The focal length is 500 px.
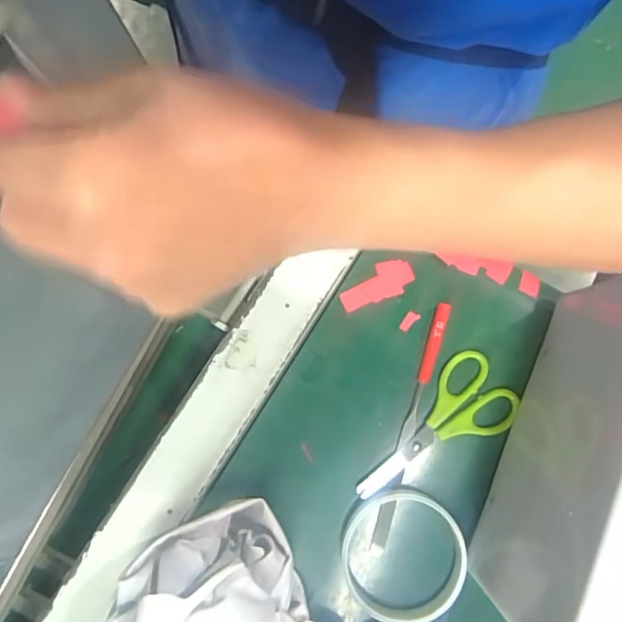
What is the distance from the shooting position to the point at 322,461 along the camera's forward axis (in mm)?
365

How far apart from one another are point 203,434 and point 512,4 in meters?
0.316

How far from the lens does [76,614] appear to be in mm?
349

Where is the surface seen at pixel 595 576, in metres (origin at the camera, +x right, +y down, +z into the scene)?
(0.122, 0.114, 0.211)

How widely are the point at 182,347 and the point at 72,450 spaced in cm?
13.5

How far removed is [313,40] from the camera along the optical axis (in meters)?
0.284

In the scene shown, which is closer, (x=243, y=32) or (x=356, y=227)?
(x=356, y=227)

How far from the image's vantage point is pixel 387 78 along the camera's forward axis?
298mm

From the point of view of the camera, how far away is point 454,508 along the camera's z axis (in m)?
0.343

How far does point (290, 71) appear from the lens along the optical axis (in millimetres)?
307

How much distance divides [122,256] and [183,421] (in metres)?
0.255

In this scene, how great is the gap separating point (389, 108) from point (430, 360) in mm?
176

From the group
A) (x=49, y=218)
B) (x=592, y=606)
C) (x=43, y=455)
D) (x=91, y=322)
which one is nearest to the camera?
(x=49, y=218)

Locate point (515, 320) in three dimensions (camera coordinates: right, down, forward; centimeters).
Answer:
(15.3, 0.7, 36.9)

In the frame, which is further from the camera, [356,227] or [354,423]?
[354,423]

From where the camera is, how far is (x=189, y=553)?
30.2 centimetres

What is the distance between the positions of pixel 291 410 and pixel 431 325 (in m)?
0.122

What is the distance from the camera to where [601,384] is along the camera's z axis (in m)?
0.268

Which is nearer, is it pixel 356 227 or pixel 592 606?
pixel 356 227

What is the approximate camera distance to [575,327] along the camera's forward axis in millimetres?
329

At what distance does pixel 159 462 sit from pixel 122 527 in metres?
0.048

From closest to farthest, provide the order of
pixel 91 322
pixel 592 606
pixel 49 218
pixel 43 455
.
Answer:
pixel 49 218 < pixel 592 606 < pixel 91 322 < pixel 43 455

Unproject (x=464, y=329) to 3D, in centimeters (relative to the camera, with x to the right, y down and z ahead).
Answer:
(11.4, 1.4, 36.7)
